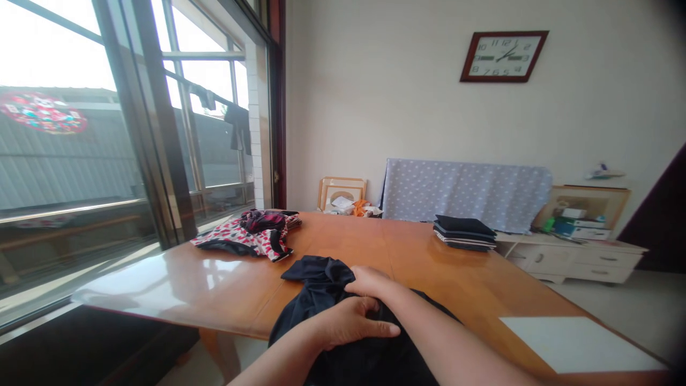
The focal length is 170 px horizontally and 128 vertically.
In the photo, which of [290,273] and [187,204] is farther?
[187,204]

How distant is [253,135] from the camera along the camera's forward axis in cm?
147.6

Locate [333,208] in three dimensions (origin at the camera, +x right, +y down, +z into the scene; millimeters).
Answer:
(-111, 141, 1657)

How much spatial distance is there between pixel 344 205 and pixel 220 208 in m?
1.302

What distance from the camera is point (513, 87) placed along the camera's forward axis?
1289 millimetres

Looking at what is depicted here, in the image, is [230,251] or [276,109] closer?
[230,251]

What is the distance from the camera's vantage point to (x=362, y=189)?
5.776 feet

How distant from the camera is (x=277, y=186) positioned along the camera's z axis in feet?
5.377

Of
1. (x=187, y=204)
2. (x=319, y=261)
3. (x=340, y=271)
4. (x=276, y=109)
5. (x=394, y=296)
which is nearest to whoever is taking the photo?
(x=394, y=296)

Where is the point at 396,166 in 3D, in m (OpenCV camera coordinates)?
(0.438, -0.349, 1.442)

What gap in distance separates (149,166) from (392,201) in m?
1.526

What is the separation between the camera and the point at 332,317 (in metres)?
0.277

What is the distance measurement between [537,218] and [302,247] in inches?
90.38

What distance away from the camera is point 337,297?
0.387m

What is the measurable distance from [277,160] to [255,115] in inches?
19.33

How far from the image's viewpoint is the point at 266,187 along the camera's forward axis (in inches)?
66.02

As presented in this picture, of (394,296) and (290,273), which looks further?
(290,273)

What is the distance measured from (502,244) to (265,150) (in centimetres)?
270.8

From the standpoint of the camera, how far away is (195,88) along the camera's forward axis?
1655 mm

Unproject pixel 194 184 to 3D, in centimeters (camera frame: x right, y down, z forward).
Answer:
(-217.5, -25.9, 248.6)

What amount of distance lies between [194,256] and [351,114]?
1744 millimetres

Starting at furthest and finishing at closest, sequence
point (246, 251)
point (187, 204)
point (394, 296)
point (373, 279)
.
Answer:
point (187, 204)
point (246, 251)
point (373, 279)
point (394, 296)

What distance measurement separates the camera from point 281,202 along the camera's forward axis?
1722mm
